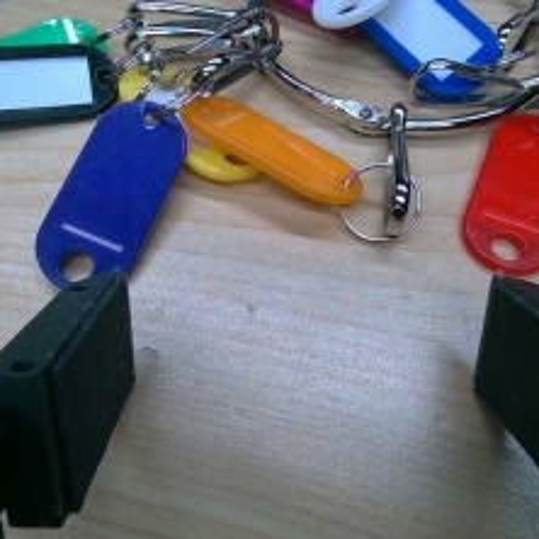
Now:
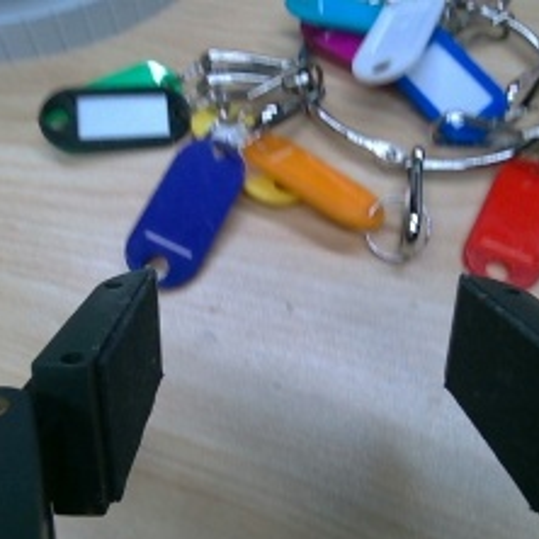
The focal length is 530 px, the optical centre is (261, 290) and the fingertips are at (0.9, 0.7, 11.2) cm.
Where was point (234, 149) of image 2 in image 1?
[173, 117]
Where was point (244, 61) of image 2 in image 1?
[182, 14]
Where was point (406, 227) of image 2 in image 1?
[391, 201]
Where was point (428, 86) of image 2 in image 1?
[404, 31]
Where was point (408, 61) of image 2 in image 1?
[378, 1]
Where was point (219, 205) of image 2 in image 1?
[157, 186]
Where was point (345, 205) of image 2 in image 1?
[315, 178]
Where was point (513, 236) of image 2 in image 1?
[520, 206]
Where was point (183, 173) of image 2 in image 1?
[109, 149]
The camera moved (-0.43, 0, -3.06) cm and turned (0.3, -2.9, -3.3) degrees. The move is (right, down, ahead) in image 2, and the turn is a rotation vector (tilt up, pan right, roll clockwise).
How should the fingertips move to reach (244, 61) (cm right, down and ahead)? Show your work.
In image 1: (182, 14)
Lens distortion: small
With the camera's turn undone = (182, 14) rotated by (-0.3, 2.9, 3.3) degrees = (225, 16)
Shift in y = 16 - 61 = -45 px
Pixels from centre = 16 - 290 = -274 px
Depth = (focal length · move down - pixels from centre · move ahead) / shift = (530 · 0 - (-274) · (-3.06)) / (-45) = (0 - 838.44) / (-45) = -838.44 / (-45) = 18.6 cm
Right of the camera = (x - centre x) · depth / focal length = (244 - 261) · 18.6 / 530 = -0.6 cm
Down from the camera = (y - centre y) · depth / focal length = (61 - 290) · 18.6 / 530 = -8.0 cm
Offset = (right, down, depth) - fingertips = (-0.6, -8.0, 18.6) - (0.9, 0.7, 11.2) = (-1.5, -8.7, 7.4) cm
Is that point where the fingertips would close? no
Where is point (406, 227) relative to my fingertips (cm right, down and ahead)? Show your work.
In image 1: (391, 201)
Lens distortion: small
With the camera's turn undone = (391, 201) rotated by (-0.3, 2.9, 3.3) degrees = (425, 211)
Shift in x = 425 - 406 = 19 px
Pixels from centre = 425 - 261 = 164 px
Depth = (focal length · move right - pixels from centre · move ahead) / shift = (530 · (-0.43) - 164 · (-3.06)) / 19 = (-227.9 - (-501.84)) / 19 = 273.94 / 19 = 14.4 cm
Right of the camera = (x - centre x) · depth / focal length = (406 - 261) · 14.4 / 530 = 3.9 cm
Down from the camera = (y - centre y) · depth / focal length = (227 - 290) · 14.4 / 530 = -1.7 cm
Offset = (right, down, depth) - fingertips = (3.9, -1.7, 14.4) - (0.9, 0.7, 11.2) = (3.0, -2.4, 3.2) cm
Is that point where the fingertips would close? no
